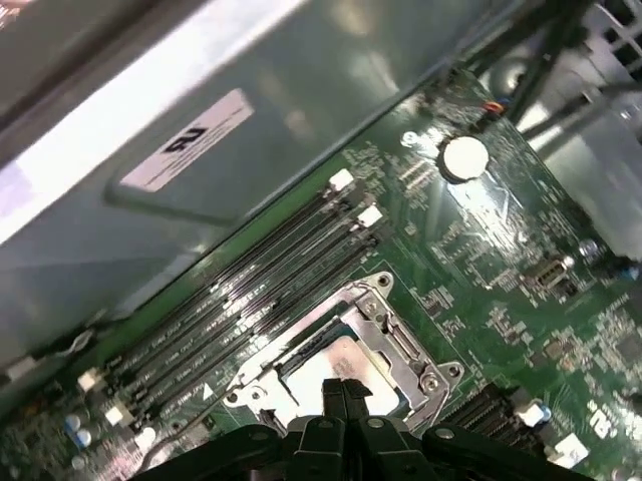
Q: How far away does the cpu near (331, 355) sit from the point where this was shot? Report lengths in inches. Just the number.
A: 7.4
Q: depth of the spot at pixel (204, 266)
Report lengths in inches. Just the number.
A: 7.6
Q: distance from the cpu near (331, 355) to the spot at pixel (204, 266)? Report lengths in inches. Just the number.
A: 2.9
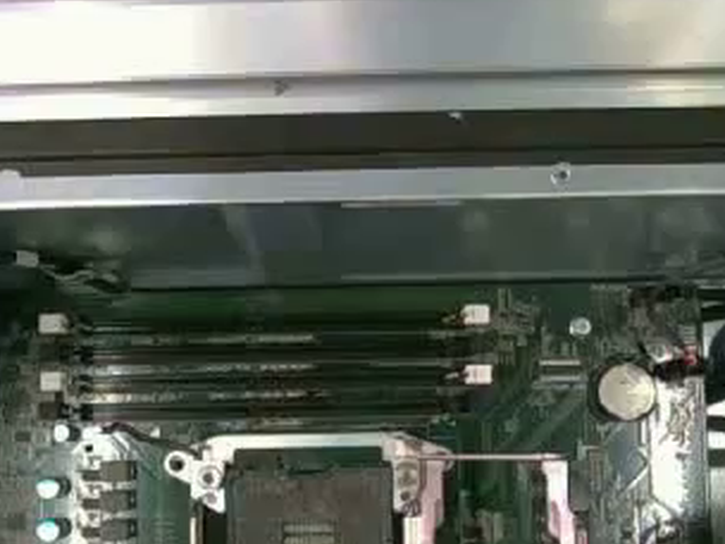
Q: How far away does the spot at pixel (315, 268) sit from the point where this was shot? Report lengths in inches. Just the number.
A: 12.7
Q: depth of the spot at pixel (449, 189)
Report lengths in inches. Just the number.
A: 7.9
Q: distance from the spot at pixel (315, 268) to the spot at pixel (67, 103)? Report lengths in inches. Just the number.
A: 5.1
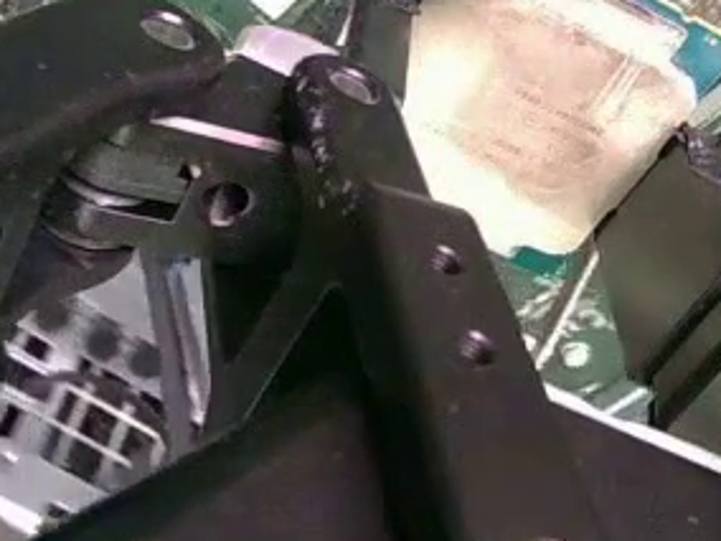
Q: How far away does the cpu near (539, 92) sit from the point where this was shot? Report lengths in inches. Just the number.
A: 5.5
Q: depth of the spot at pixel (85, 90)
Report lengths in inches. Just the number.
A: 3.5
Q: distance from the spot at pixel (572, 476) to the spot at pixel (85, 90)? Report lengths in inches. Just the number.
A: 2.1
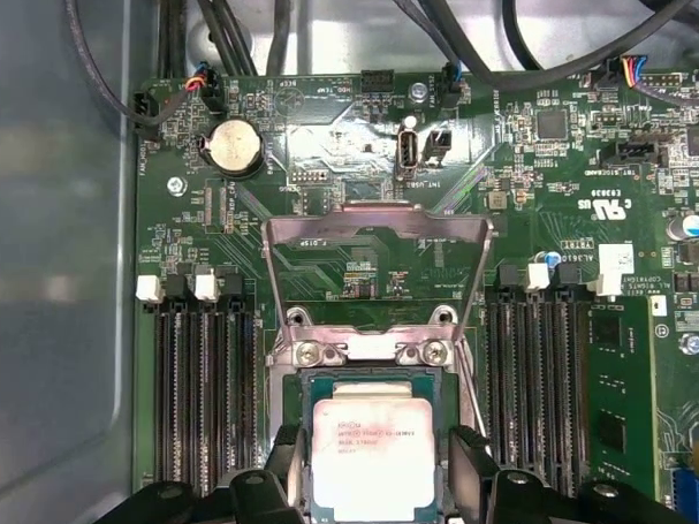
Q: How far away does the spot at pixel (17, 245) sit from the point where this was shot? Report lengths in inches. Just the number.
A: 4.7
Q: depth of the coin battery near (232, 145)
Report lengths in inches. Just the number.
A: 6.8
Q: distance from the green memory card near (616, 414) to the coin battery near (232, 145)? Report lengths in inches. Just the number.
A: 6.5
